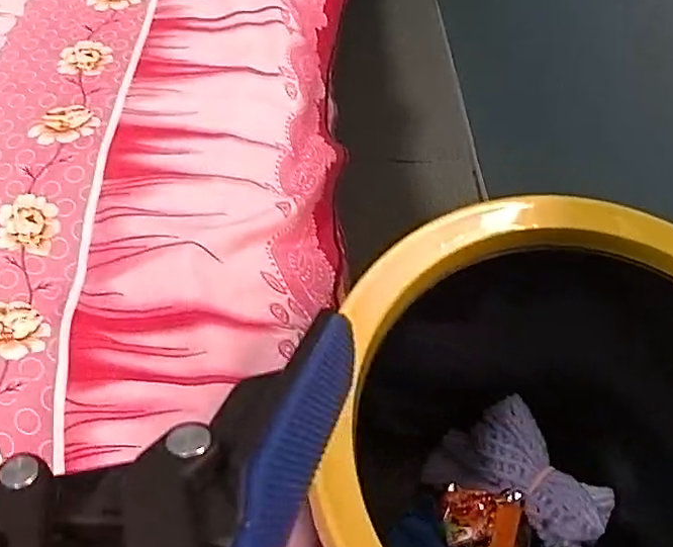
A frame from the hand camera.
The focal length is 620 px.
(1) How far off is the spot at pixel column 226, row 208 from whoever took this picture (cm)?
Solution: 39.8 cm
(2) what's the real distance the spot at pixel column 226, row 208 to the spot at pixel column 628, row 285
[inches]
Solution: 10.0 in
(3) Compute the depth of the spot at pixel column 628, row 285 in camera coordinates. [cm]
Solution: 33.9 cm
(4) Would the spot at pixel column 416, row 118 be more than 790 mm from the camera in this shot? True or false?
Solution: true
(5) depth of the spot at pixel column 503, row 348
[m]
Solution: 0.387 m
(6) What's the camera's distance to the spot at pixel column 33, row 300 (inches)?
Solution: 13.7 in
